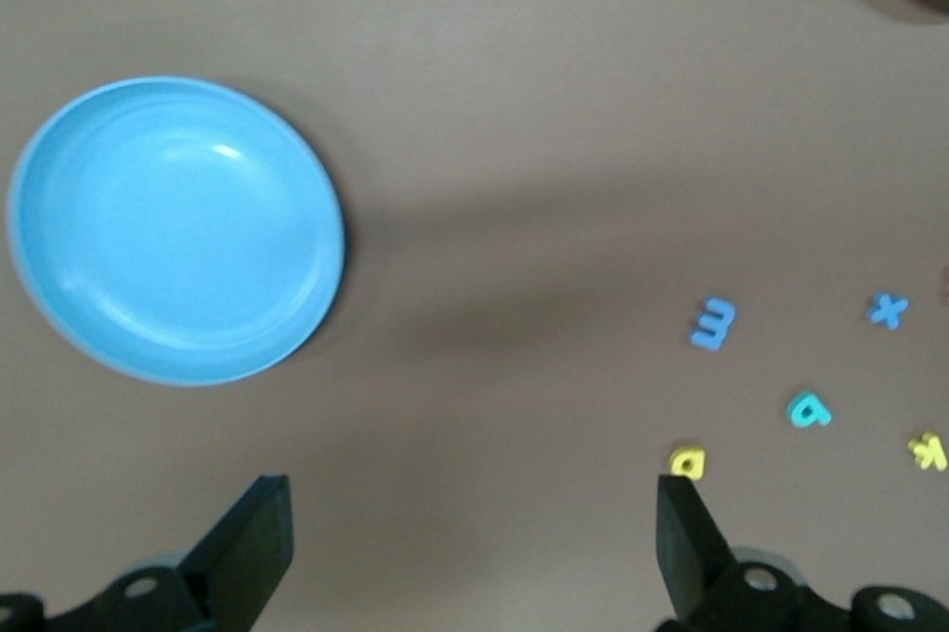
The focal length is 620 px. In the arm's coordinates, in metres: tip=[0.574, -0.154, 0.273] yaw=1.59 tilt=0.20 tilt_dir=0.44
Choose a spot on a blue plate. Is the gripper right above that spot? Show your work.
Blue plate: pixel (177, 238)
Going straight down, the gripper lands at: (466, 239)
Gap right in the image ≈ -0.189 m
Gap up in the image ≈ 0.012 m
Image right, in the arm's axes = (cos(yaw), sin(yaw)) = (cos(1.59), sin(1.59)) = (-0.019, 1.000)
Image up, in the arm's axes = (-sin(yaw), cos(yaw)) = (-1.000, -0.019)
Move = gap right * image right + gap up * image up = -0.189 * (-0.019, 1.000) + 0.012 * (-1.000, -0.019) = (-0.008, -0.189) m
Goal = tip + move = (0.574, -0.154) + (-0.008, -0.189) = (0.566, -0.343) m
Length of the move = sqrt((-0.008)^2 + (-0.189)^2) = 0.189 m
Lined up (within 0.02 m)? 0.189 >= 0.02, so no
